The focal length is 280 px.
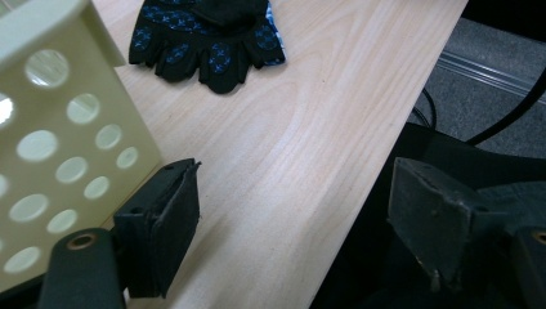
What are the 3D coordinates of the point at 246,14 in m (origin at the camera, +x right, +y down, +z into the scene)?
(-0.017, -0.087, 0.173)

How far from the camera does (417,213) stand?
82 mm

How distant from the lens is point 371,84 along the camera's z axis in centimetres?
15.9

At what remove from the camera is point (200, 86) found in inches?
6.18

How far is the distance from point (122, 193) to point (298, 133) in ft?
0.276

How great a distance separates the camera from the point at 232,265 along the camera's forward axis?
0.363ft

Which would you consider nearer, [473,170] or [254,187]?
[254,187]

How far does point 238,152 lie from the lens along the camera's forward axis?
13.6 centimetres

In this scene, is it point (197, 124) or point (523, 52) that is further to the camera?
point (523, 52)

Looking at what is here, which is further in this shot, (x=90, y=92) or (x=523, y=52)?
(x=523, y=52)

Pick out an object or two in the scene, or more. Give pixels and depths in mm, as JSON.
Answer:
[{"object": "table", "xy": [361, 193], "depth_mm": 126}, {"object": "cream perforated basket", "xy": [57, 155], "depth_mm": 82}]

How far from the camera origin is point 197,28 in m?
0.172

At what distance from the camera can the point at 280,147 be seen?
0.453ft

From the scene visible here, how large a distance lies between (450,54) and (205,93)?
4.041ft

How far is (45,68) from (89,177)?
0.042 metres

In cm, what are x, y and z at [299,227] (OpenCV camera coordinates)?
(1.1, 3.1, 11.9)

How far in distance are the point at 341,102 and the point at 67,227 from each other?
0.135m

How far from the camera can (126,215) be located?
6.2 centimetres
